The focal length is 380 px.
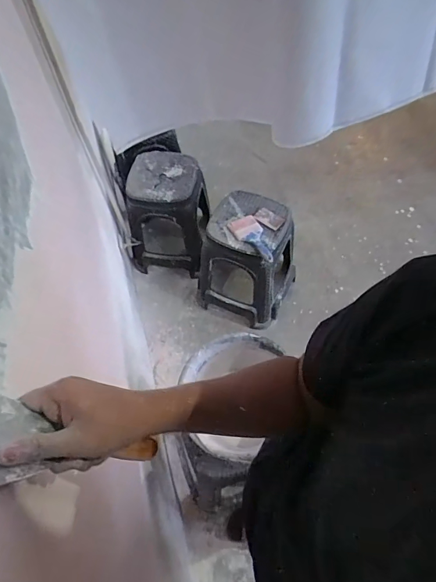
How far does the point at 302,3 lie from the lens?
0.649 metres

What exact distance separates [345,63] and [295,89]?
129 millimetres

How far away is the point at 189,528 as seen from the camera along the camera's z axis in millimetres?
1333

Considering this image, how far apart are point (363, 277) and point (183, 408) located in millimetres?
1668

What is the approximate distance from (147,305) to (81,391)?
1.404 m

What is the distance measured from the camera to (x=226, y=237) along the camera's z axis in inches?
54.89

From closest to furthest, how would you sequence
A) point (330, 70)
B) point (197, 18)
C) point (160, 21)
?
point (197, 18) < point (160, 21) < point (330, 70)

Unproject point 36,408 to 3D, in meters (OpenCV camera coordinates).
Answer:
(-0.159, 0.103, 0.336)

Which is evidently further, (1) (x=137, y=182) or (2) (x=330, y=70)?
(1) (x=137, y=182)

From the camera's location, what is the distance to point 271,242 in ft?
4.568

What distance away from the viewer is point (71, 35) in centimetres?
96.7

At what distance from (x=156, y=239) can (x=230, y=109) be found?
109.0cm

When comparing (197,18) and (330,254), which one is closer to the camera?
(197,18)

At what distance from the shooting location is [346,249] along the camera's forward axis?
2024 millimetres

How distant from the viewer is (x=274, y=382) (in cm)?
47.0

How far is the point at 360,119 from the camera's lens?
1.093 metres

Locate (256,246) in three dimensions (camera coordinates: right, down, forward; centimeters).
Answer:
(13.9, -15.9, 137.9)

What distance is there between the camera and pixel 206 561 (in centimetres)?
129.6

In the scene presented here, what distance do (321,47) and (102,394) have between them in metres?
0.837

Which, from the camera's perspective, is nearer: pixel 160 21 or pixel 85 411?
pixel 85 411

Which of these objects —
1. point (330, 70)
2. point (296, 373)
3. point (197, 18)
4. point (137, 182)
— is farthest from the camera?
point (137, 182)

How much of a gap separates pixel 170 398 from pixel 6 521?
15.9 centimetres

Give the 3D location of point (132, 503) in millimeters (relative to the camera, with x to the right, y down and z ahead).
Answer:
(-194, 485, 878)
